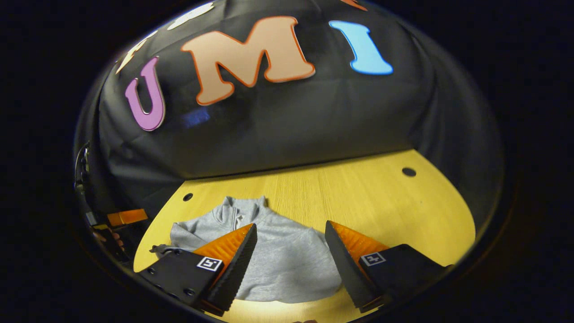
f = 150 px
Query: The surface at (307, 255) — depth? A rough figure will do. Write numbers in words.
Result: two hundred fifteen millimetres
Query: Please tell me the depth of the surface at (322, 97) as seen from the camera. A rough figure will do. Write numbers in words.
Result: three hundred thirty millimetres
Query: The surface at (194, 255) and the surface at (344, 65): which is further from the camera?
Result: the surface at (344, 65)
